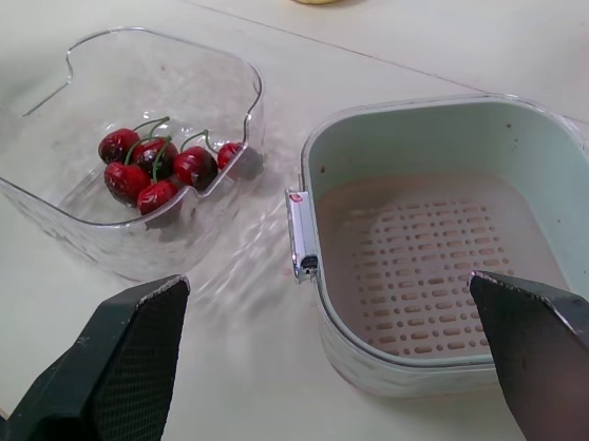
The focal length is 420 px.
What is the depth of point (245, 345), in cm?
23.9
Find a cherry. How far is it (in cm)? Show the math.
Pixel: (194, 168)
Endpoints: (180, 152), (211, 183)
Apparent size = sqrt((211 - 180)**2 + (183 - 152)**2) = 44 px
True size ~ 3.0 cm
Depth = focal length * true size / apparent size = 420 * 3.0 / 44 = 28.6 cm
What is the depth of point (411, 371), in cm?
15.3
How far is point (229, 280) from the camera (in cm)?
25.7
